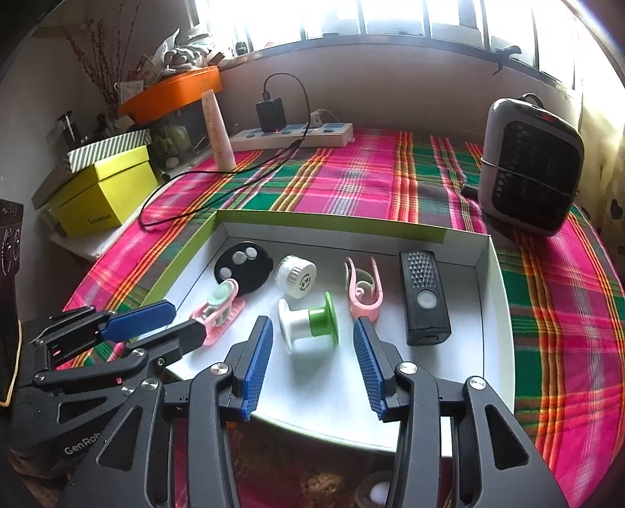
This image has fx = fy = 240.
1. Can you estimate how far the pink curled clip @ <363, 291> is from the white ribbed cap @ <297, 276> in meters?
Approximately 0.04m
2. checking depth order, the black remote @ <424, 297> or the black charger @ <271, 115> nearer the camera?
The black remote
3. Could you tell me the width of the white ribbed cap @ <297, 276> in meters?
Approximately 0.03m
4. Farther one, the white tube @ <219, 131> or the black disc @ <243, 267>?
The white tube
